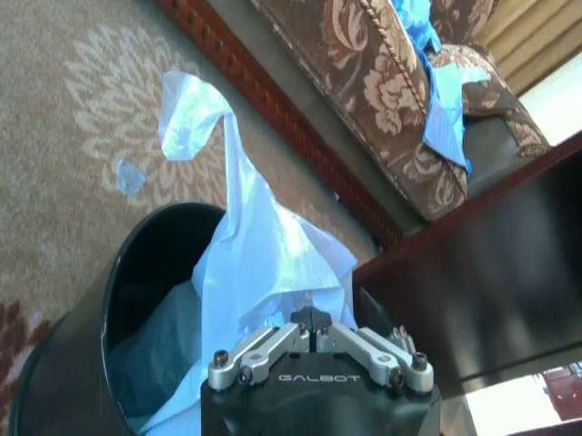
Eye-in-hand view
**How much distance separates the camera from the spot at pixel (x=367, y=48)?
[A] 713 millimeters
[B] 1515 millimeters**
[A] 713 millimeters

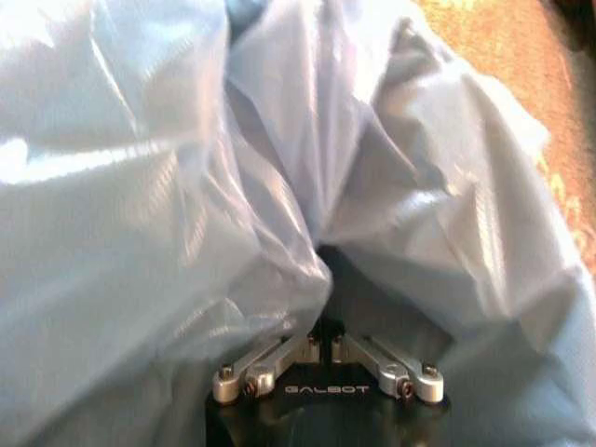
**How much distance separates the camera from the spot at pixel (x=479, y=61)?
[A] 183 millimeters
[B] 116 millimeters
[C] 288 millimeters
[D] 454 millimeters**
[D] 454 millimeters

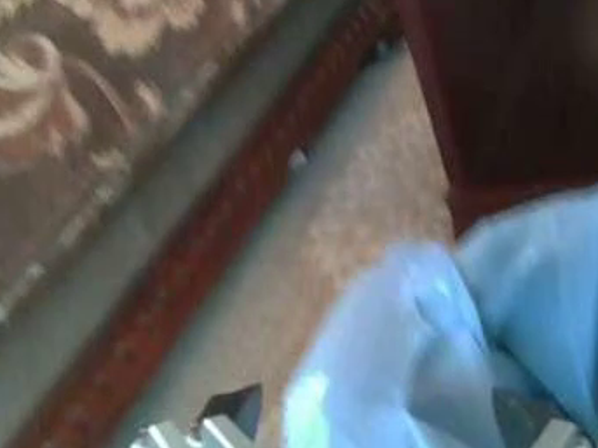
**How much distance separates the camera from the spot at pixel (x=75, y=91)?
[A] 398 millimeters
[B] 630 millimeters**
[B] 630 millimeters

